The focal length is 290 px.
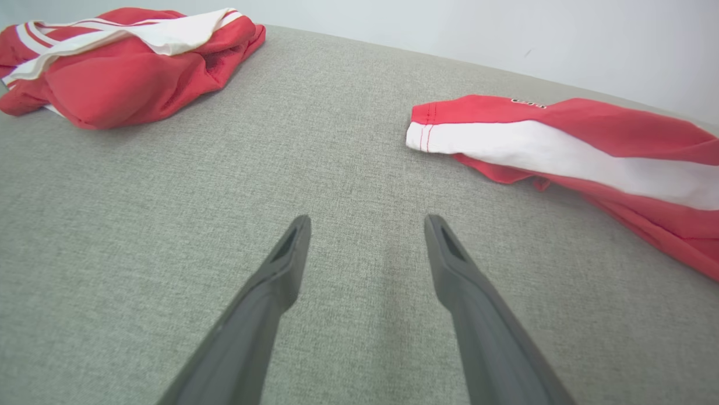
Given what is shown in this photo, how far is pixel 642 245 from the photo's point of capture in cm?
18.5

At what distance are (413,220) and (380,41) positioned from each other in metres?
0.551

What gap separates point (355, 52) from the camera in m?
0.362

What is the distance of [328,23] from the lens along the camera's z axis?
1.961 ft

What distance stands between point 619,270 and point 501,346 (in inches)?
6.90

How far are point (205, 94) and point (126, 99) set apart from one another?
0.070 meters

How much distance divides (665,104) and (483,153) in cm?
71.5

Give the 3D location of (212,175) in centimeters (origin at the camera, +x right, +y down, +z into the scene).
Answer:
(-9.3, -1.7, 18.1)

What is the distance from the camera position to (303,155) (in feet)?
0.657

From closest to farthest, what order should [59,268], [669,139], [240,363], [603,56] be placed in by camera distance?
[240,363], [59,268], [669,139], [603,56]

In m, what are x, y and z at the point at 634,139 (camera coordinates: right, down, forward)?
(0.195, -0.045, 0.192)

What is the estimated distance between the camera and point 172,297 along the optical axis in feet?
0.436

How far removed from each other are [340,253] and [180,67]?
182mm

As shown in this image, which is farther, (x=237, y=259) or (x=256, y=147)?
(x=256, y=147)

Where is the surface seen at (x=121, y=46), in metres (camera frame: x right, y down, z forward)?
(-0.161, -0.106, 0.190)

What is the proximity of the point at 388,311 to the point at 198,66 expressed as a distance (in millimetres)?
238

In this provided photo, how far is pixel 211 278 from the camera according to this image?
0.461 ft

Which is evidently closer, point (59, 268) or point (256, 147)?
point (59, 268)

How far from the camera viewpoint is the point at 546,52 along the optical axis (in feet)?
1.857

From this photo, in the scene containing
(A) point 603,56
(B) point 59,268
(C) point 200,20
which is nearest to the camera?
(B) point 59,268

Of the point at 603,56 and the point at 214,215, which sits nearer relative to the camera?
the point at 214,215

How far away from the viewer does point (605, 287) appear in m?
0.162

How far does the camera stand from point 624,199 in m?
0.181
